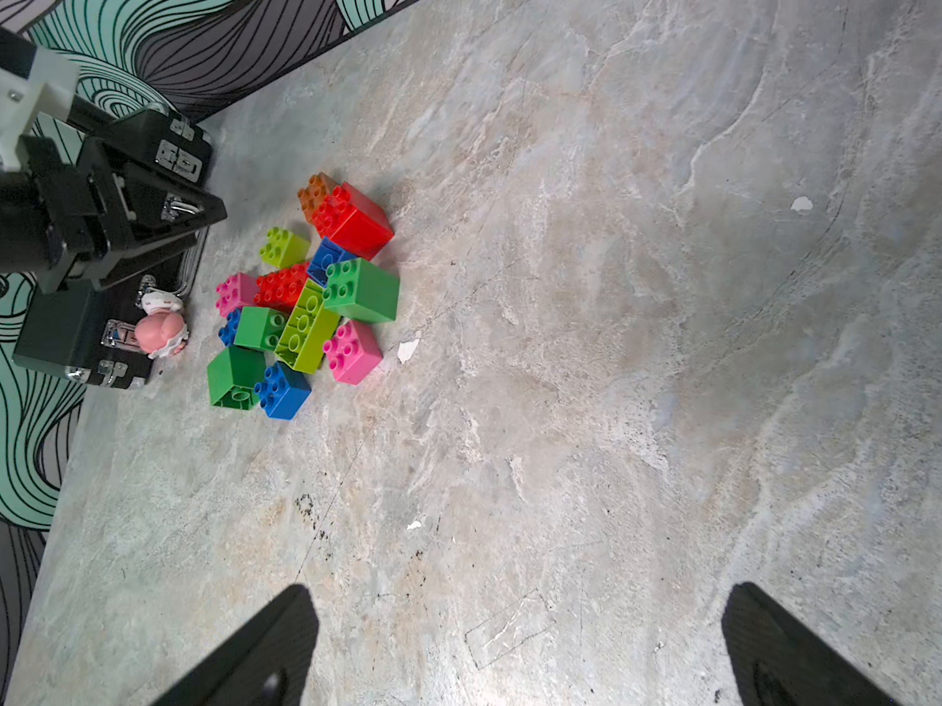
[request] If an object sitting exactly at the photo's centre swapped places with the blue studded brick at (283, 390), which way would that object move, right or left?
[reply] Left.
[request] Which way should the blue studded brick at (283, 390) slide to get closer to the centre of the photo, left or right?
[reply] Right.
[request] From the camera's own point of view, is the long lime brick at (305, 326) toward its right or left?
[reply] Left.
